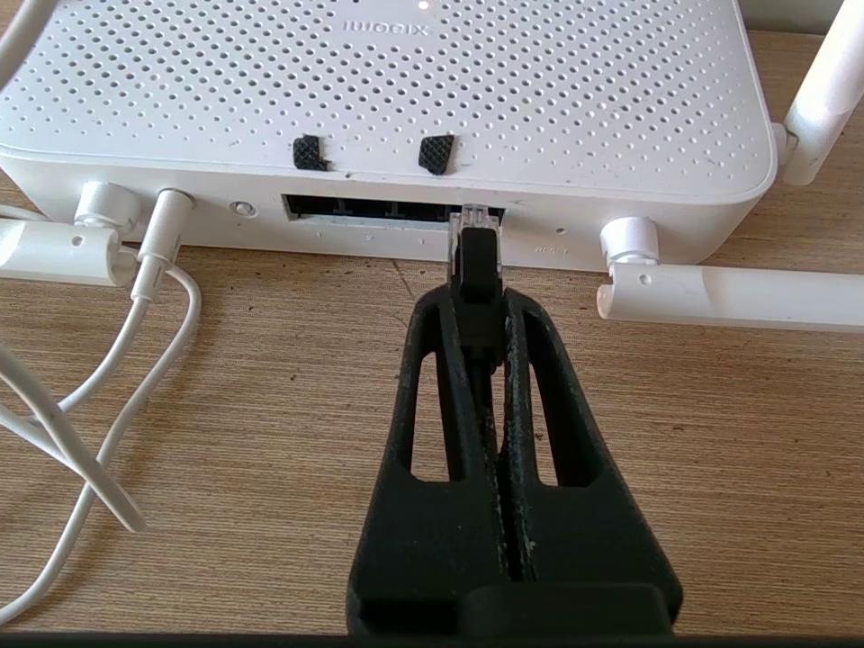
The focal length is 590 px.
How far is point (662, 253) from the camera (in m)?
0.15
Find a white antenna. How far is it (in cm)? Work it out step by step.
Location: (841, 70)
Opposite edges: (811, 67), (860, 96)
Span in the image = √((860 − 811)² + (96 − 67)²) = 57 px
Physical span ≈ 1.3 cm
Distance from the camera = focal length × physical span ÷ span in the image = 590 × 1.3 ÷ 57 = 13.5 cm
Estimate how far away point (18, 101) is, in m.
0.14
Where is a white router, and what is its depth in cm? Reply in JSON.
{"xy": [340, 115], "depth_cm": 13.8}
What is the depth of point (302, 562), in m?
0.13
